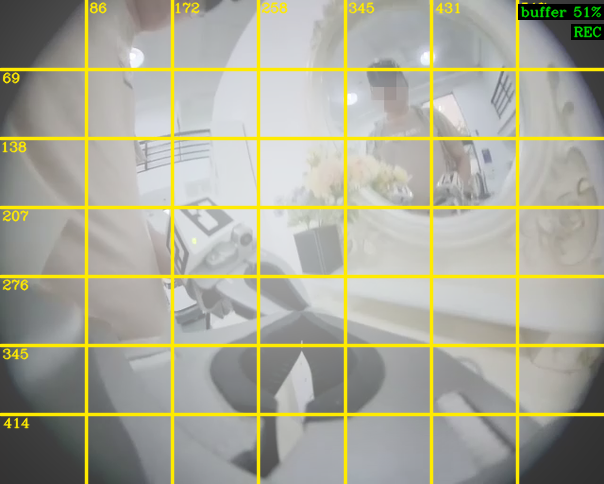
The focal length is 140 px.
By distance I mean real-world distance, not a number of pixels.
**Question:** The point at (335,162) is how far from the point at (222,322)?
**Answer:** 22 in

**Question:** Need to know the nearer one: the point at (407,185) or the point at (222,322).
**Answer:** the point at (407,185)

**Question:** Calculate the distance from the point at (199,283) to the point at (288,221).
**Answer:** 15 in

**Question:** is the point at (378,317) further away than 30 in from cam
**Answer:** no

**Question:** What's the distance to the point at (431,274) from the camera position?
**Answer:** 9 in

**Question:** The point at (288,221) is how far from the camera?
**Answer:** 19 in

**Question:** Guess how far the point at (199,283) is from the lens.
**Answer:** 5 in

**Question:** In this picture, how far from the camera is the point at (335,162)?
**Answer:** 10 in

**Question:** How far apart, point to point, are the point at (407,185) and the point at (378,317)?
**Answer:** 13 in

